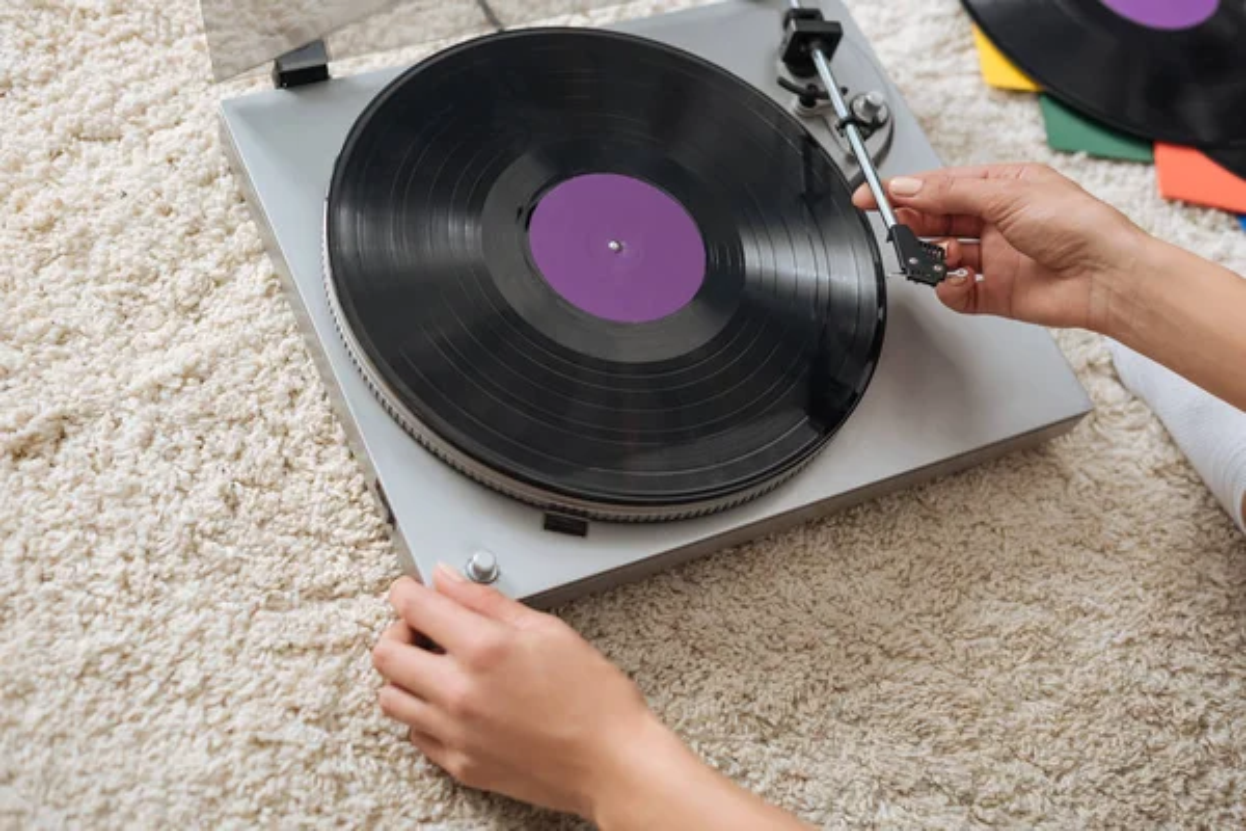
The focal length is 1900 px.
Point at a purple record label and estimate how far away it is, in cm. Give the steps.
Position in the image: (617, 248)
Endpoints: (532, 212), (700, 283)
Apparent size = √((700 − 532)² + (283 − 212)²) = 182 px
True size ≈ 9.8 cm
Distance from the camera = focal length × true size / apparent size = 1900 × 9.8 / 182 = 102.3 cm
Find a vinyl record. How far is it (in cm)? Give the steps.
Position in the image: (603, 275)
Endpoints: (341, 163), (864, 387)
Apparent size = √((864 − 341)² + (387 − 163)²) = 569 px
True size ≈ 30.1 cm
Distance from the camera = focal length × true size / apparent size = 1900 × 30.1 / 569 = 100.5 cm
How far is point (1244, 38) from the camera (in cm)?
127.7
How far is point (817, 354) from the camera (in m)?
1.02
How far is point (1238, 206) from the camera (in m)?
1.24
